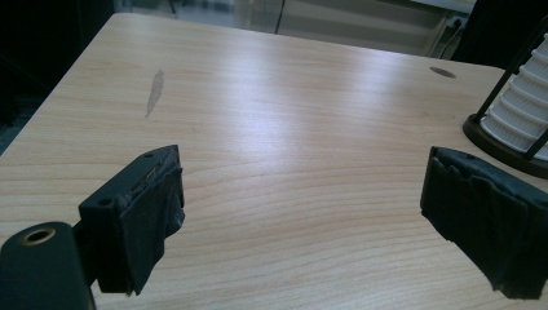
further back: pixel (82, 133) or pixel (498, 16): pixel (498, 16)
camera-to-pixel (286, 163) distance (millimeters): 202
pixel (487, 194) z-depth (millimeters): 72
